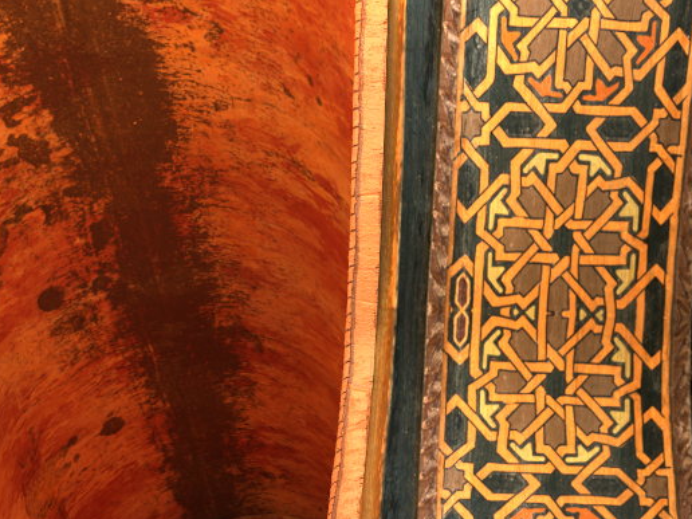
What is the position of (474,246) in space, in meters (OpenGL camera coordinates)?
(0.39, 0.04, -3.57)

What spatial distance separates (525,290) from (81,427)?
12.7 feet

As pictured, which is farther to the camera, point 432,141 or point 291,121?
point 291,121

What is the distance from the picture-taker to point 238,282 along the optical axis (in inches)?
253

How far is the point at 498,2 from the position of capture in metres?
3.45

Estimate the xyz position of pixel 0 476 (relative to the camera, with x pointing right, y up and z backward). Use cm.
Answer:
(-174, -112, -605)

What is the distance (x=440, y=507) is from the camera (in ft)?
10.6

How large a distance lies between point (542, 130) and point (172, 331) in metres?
3.60

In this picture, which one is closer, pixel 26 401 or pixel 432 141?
pixel 432 141

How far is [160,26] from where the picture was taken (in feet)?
17.2

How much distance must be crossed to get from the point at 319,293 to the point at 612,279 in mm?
2756

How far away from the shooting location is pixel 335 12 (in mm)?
4563

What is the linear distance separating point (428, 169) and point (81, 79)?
7.60 feet

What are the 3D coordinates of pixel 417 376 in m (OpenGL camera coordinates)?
(0.22, -0.36, -3.53)

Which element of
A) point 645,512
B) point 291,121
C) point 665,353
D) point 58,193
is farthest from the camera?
point 58,193

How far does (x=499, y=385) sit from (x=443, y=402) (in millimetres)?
184

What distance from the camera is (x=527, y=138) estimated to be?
3521 millimetres

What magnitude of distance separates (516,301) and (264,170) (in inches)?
94.4

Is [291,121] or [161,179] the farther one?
[161,179]

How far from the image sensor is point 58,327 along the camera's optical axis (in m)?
6.17

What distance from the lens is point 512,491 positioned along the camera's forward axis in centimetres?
326

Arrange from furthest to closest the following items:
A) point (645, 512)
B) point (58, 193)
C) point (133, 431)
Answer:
point (133, 431) → point (58, 193) → point (645, 512)

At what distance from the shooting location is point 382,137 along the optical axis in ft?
11.6
